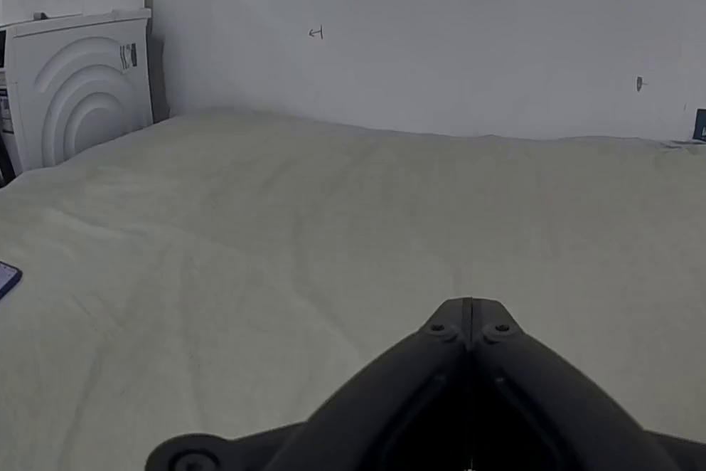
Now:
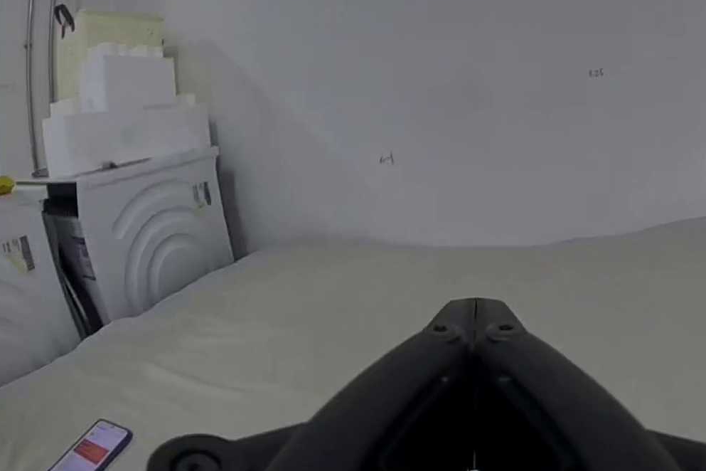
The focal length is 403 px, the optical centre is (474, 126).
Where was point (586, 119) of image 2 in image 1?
[521, 18]
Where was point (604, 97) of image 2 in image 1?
[543, 0]
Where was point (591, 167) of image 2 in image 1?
[518, 67]
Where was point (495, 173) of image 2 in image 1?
[422, 58]
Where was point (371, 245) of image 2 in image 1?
[290, 118]
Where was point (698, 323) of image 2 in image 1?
[599, 221]
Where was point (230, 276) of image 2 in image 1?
[148, 135]
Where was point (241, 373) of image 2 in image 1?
[136, 216]
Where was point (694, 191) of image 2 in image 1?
[618, 112]
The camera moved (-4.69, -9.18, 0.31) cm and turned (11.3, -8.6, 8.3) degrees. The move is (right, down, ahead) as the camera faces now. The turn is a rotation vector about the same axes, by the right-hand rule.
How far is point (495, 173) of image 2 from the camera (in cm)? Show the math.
Match in image 1: (422, 58)
Lens distortion: small
With the camera's turn undone = (422, 58) rotated by (-11.3, 8.6, -8.3) degrees = (480, 142)
Disparity in y = 142 - 173 = -31 px
Pixels from centre = 142 - 126 = 16 px
Depth = (focal length · move down - pixels from centre · move ahead) / disparity = (403 · (-9.18) - 16 · 0.31) / (-31) = (-3699.54 - 4.96) / (-31) = -3704.5 / (-31) = 119.5 cm
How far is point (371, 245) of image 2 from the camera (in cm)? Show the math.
Match in image 1: (290, 118)
Lens distortion: too large to triangulate
Depth by eye ≈ 119.1 cm
